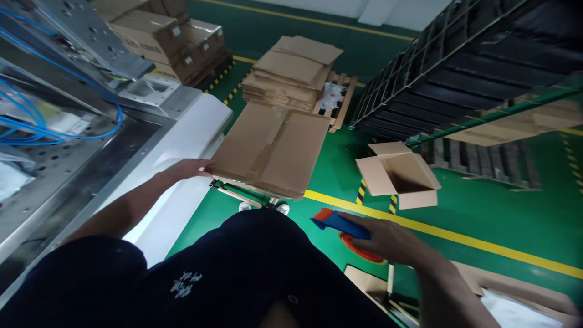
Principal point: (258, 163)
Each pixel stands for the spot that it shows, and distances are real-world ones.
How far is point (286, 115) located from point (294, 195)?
414 mm

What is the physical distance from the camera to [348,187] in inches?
62.24

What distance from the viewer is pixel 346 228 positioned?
12.60 inches

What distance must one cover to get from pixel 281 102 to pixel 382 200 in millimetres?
1825

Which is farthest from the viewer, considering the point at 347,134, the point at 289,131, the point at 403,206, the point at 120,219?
the point at 347,134

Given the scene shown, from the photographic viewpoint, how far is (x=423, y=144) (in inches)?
70.08

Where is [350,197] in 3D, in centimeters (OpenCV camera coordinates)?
(99.2, 49.1, 154.1)

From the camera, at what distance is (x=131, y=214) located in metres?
0.31

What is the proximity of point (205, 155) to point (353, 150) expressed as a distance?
1.79 m

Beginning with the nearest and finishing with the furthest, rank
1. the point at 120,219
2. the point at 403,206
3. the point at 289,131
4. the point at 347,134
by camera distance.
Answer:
1. the point at 120,219
2. the point at 289,131
3. the point at 403,206
4. the point at 347,134

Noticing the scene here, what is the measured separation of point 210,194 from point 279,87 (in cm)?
153.2

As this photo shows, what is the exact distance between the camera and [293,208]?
1.41 m

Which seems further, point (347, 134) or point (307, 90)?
point (347, 134)

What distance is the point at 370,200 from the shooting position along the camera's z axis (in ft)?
5.12

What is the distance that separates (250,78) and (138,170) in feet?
5.31

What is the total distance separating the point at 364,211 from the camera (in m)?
1.35

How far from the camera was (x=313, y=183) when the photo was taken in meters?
1.59

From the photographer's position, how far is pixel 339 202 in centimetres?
150.6

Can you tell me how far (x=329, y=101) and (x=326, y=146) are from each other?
26.27 inches

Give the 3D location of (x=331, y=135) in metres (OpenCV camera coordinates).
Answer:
(0.894, -0.451, 1.766)

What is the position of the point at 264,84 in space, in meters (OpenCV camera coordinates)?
(0.057, -1.059, 1.450)

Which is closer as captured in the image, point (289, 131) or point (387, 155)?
point (289, 131)

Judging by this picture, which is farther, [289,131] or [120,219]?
[289,131]
